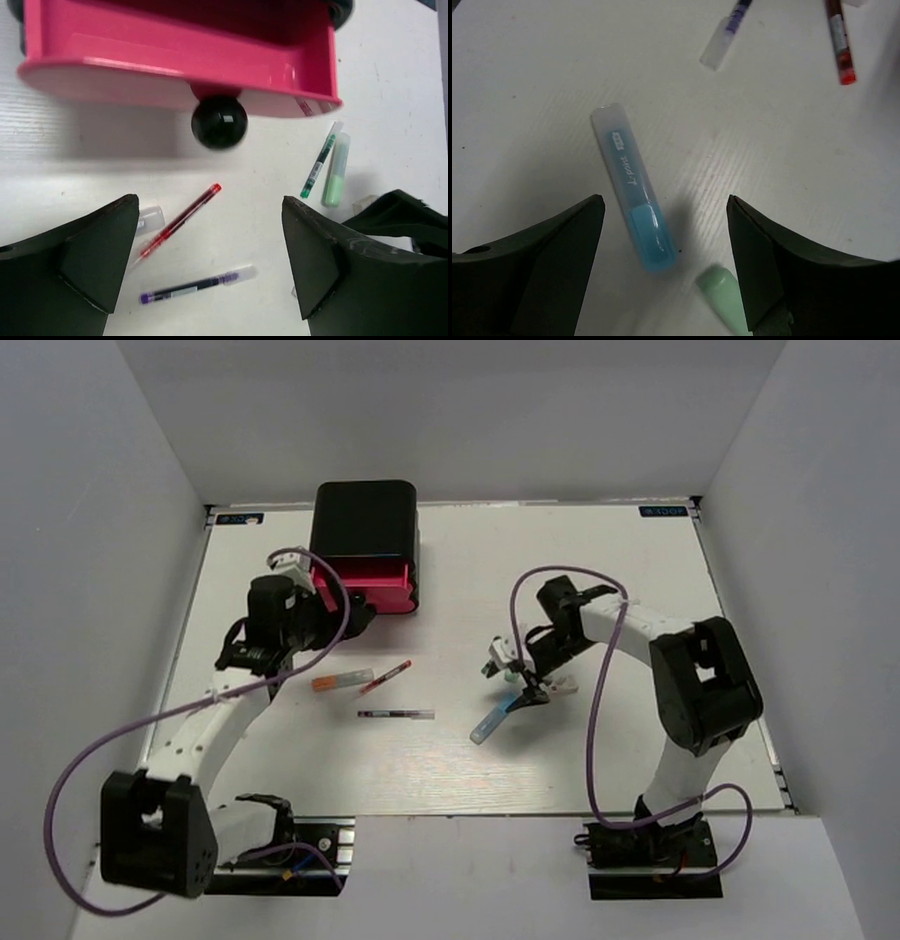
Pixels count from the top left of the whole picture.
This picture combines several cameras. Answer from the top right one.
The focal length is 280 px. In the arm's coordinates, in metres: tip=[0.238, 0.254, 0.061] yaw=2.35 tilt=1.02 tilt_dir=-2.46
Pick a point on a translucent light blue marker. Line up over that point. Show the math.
Translucent light blue marker: at (631, 209)
Spot straight below the gripper: (658, 203)
Offset right in the picture ≈ -0.018 m
Offset up in the picture ≈ -0.004 m
Picture right, in the arm's axes = (cos(yaw), sin(yaw)) = (cos(2.35), sin(2.35)) = (-0.703, 0.711)
Picture up, in the arm's axes = (-sin(yaw), cos(yaw)) = (-0.711, -0.703)
Move = offset right × picture right + offset up × picture up = -0.018 × (-0.703, 0.711) + (-0.004) × (-0.711, -0.703) = (0.015, -0.010) m
Goal = tip + move = (0.238, 0.254) + (0.015, -0.010) = (0.253, 0.244) m
Distance to move = √(0.015² + (-0.010)²) = 0.018 m
Already lined up (within 0.02 m)? 0.018 < 0.02, so yes
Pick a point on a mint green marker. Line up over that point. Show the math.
Mint green marker: at (724, 302)
Spot straight below the gripper: (658, 203)
Offset right in the picture ≈ 0.046 m
Offset up in the picture ≈ -0.066 m
Picture right, in the arm's axes = (cos(yaw), sin(yaw)) = (cos(2.35), sin(2.35)) = (-0.703, 0.711)
Picture up, in the arm's axes = (-sin(yaw), cos(yaw)) = (-0.711, -0.703)
Move = offset right × picture right + offset up × picture up = 0.046 × (-0.703, 0.711) + (-0.066) × (-0.711, -0.703) = (0.015, 0.079) m
Goal = tip + move = (0.238, 0.254) + (0.015, 0.079) = (0.253, 0.333) m
Distance to move = √(0.015² + 0.079²) = 0.080 m
Already lined up (within 0.02 m)? 0.080 ≥ 0.02, so no
